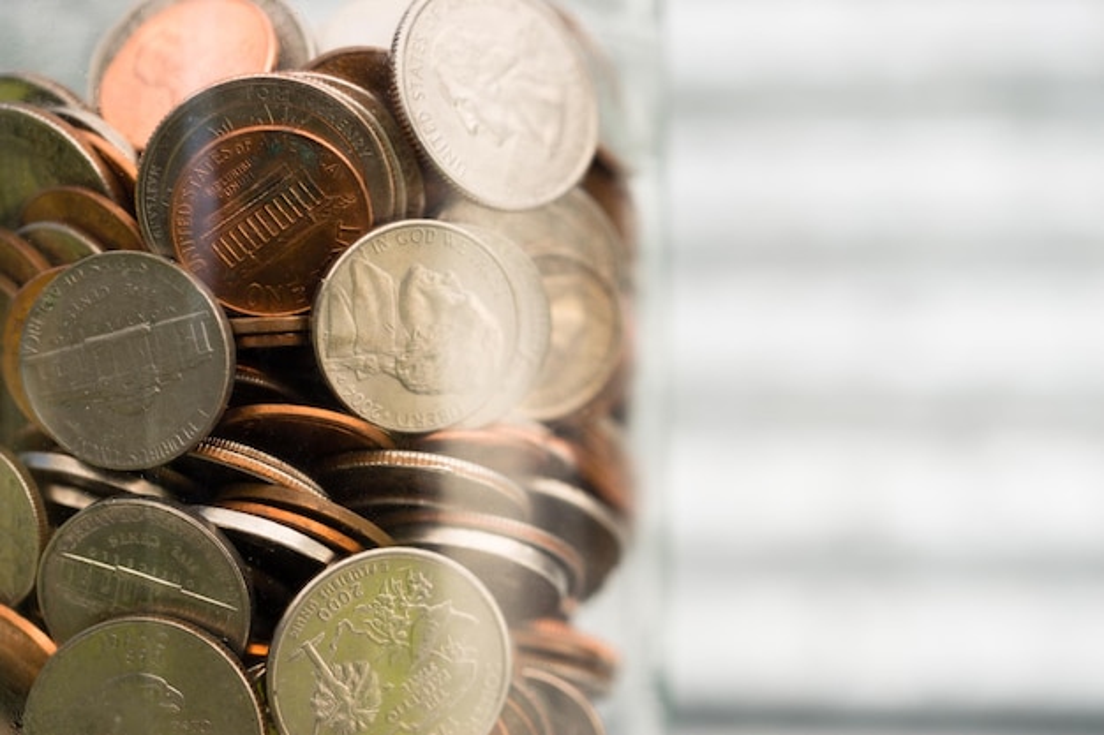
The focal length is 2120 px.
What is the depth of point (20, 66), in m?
0.234
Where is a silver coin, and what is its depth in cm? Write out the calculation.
Pixel: (127, 360)
Edges: (90, 256), (163, 462)
Size in the image = sqrt((163 - 90)**2 + (462 - 256)**2) = 219 px
Real size ~ 2.2 cm
Depth = focal length * real size / size in the image = 2120 * 2.2 / 219 = 21.3 cm
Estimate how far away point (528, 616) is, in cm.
21.8
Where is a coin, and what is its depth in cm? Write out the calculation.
Pixel: (247, 113)
Edges: (141, 159), (374, 129)
Size in the image = sqrt((374 - 141)**2 + (159 - 129)**2) = 235 px
Real size ~ 2.3 cm
Depth = focal length * real size / size in the image = 2120 * 2.3 / 235 = 20.7 cm
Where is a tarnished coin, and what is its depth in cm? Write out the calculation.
Pixel: (418, 483)
Edges: (316, 473), (528, 497)
Size in the image = sqrt((528 - 316)**2 + (497 - 473)**2) = 213 px
Real size ~ 2.1 cm
Depth = focal length * real size / size in the image = 2120 * 2.1 / 213 = 20.9 cm
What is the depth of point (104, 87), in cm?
22.9
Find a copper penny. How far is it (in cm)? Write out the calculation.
Pixel: (267, 217)
Edges: (186, 267), (351, 164)
Size in the image = sqrt((351 - 186)**2 + (267 - 164)**2) = 195 px
Real size ~ 1.9 cm
Depth = focal length * real size / size in the image = 2120 * 1.9 / 195 = 20.7 cm
